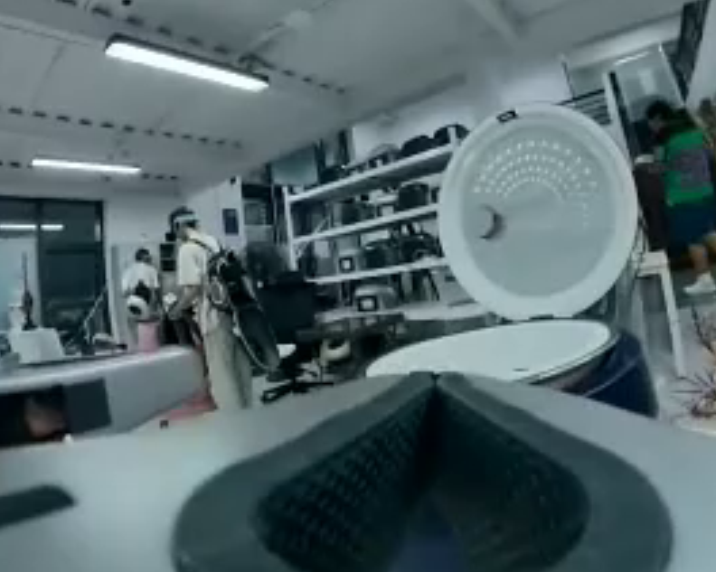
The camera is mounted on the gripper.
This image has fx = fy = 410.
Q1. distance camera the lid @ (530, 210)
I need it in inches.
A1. ~18.1 in

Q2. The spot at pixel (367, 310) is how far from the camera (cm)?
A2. ~376.5 cm

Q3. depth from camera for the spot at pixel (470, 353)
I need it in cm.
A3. ~44.8 cm

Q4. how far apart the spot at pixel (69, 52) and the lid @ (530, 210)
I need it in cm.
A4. ~367.4 cm

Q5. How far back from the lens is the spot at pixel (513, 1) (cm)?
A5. ~238.9 cm

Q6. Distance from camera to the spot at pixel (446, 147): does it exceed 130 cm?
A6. yes

